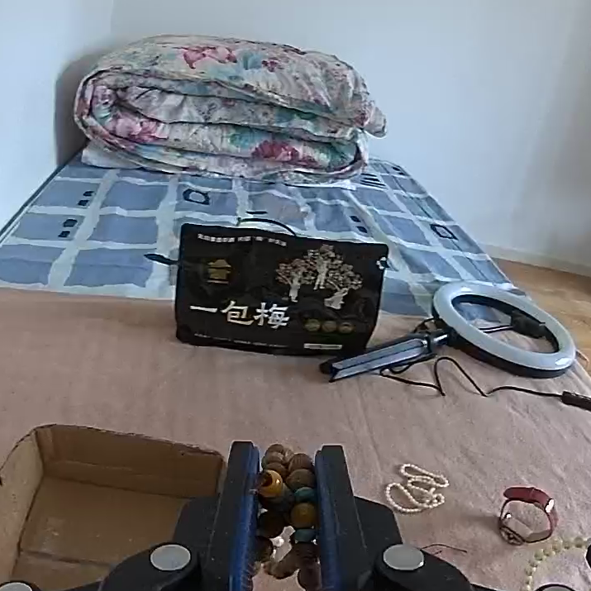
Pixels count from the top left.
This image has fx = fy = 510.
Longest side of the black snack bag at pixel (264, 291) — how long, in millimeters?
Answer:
approx. 237 millimeters
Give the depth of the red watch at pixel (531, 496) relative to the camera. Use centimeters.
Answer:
approx. 41.8 centimeters
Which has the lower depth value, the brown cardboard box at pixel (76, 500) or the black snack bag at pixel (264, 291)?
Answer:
the brown cardboard box
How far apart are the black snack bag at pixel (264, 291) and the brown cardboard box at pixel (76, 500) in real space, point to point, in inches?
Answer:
approx. 12.2 inches
